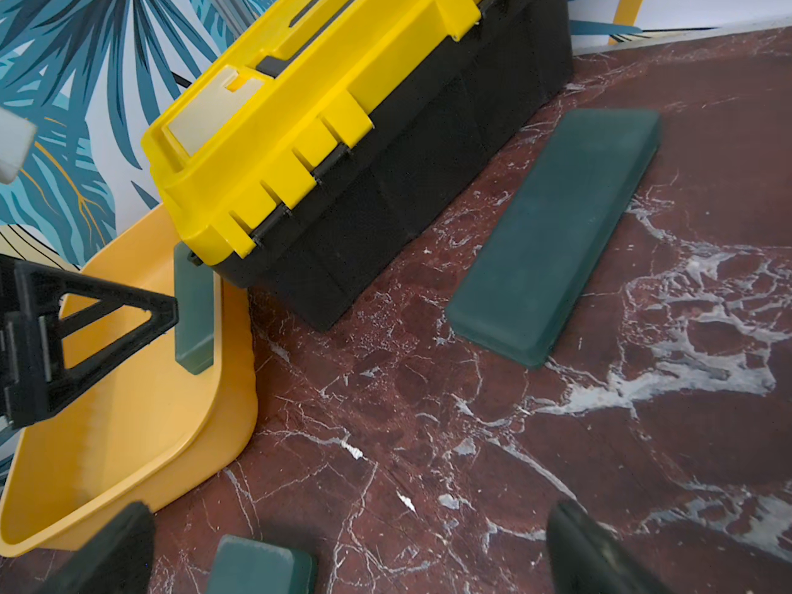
The along-axis distance from the fingertips to the yellow bin near [157, 425] works out to 10.2 inches.
To bring the tool in line with the yellow bin near [157, 425], nudge it left.
